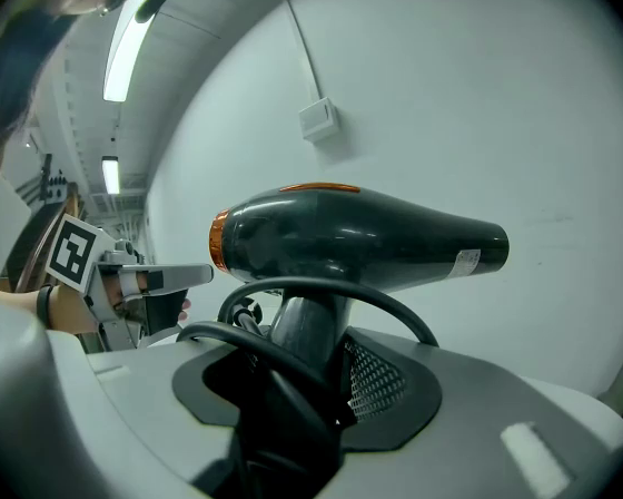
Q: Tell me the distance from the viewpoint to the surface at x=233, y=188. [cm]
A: 63.0 cm
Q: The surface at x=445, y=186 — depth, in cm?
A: 26.7 cm
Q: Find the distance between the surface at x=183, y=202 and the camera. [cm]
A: 104.0 cm
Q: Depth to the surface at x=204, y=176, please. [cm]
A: 78.1 cm
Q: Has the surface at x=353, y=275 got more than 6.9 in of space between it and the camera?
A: Nope
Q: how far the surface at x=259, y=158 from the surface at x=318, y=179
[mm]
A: 259 mm
